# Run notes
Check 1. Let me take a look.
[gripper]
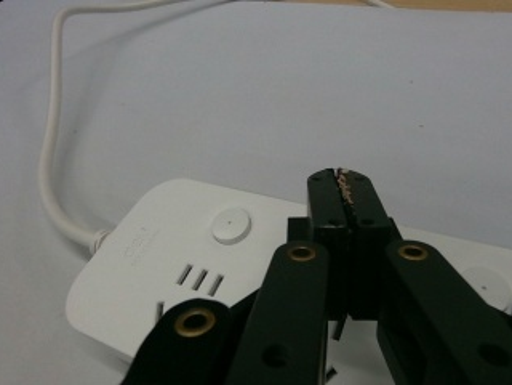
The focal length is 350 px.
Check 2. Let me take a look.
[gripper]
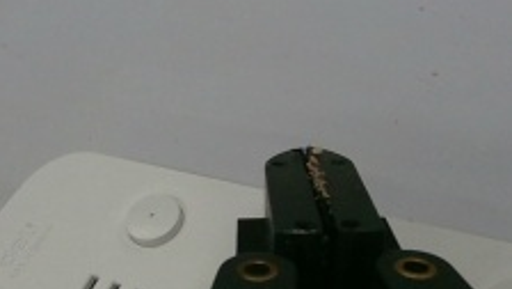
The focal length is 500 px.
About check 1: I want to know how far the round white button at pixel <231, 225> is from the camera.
13.0 centimeters
